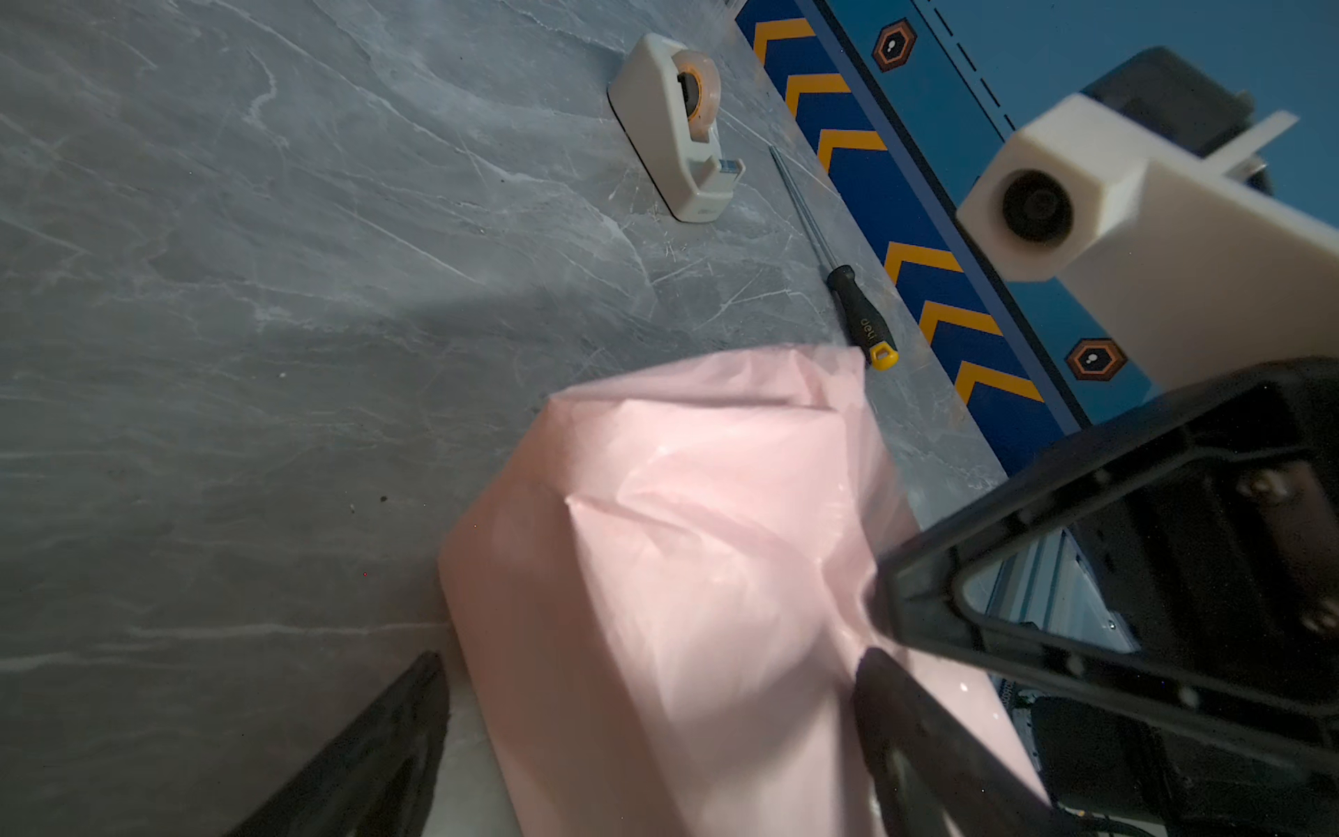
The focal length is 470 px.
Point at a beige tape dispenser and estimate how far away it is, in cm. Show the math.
Location: (667, 82)
Endpoints: (637, 151), (719, 105)
Apparent size = √((719 - 637)² + (151 - 105)²) = 94 px
True size ≈ 6.5 cm
Depth = focal length × true size / apparent size = 470 × 6.5 / 94 = 32.5 cm
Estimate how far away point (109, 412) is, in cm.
14.3
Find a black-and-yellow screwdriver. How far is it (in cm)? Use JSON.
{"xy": [867, 329], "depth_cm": 41.6}
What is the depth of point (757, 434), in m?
0.092
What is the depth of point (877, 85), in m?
0.560
